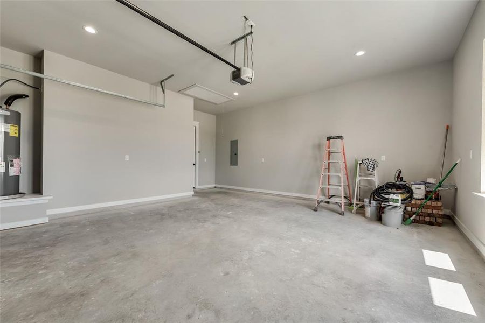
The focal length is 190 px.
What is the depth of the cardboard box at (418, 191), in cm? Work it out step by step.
Edges: (418, 184), (418, 199)
Actual span ≈ 29.0 cm
Apparent span = 199 - 184 = 15 px
Depth = focal length · actual span / apparent span = 190 · 29.0 / 15 = 367.3 cm
